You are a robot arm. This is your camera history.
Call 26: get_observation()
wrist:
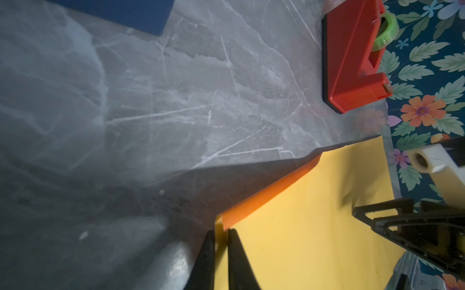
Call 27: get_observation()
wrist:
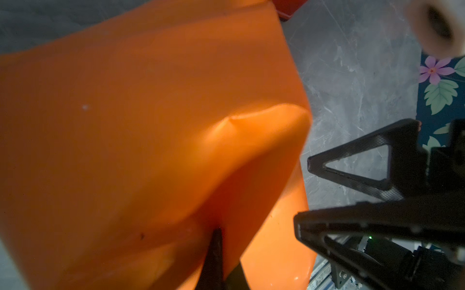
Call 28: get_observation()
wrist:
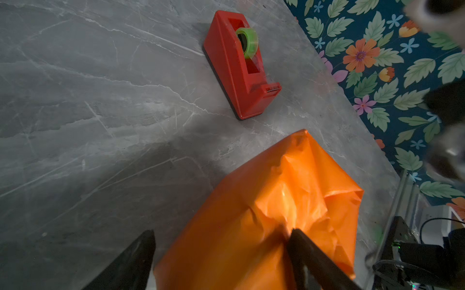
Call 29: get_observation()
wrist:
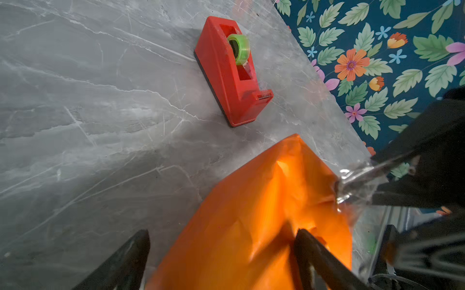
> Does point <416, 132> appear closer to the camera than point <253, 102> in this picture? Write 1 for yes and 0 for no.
1
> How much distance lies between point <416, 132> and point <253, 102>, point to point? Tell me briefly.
Estimated: 16.2 centimetres.
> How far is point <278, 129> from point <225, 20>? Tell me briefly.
About 19.8 centimetres.
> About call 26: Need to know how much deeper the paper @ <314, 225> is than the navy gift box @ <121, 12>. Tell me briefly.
9.0 centimetres farther.
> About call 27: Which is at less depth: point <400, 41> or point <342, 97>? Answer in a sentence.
Point <342, 97> is closer to the camera.
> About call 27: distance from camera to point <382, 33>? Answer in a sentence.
Its depth is about 27.9 centimetres.
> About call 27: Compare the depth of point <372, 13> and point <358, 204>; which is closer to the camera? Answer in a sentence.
Point <358, 204> is closest.
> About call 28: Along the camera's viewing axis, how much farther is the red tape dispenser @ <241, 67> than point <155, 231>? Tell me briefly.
By about 7.0 centimetres.
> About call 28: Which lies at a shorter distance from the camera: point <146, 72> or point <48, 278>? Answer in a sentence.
Point <48, 278> is closest.
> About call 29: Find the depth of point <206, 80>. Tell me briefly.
Roughly 28.1 centimetres.
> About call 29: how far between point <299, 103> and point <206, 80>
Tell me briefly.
Estimated: 24.5 centimetres.
